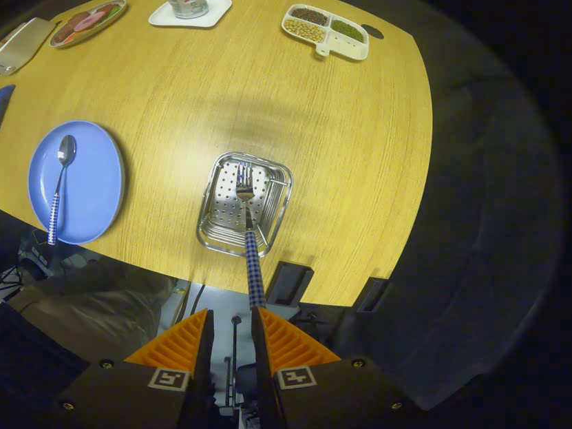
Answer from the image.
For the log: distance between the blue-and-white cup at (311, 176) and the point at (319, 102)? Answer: I don't see the blue-and-white cup anywhere in the frame.
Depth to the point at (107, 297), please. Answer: 329 millimeters.
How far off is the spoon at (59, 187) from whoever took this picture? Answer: 211 millimeters.
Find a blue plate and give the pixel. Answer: (96, 180)
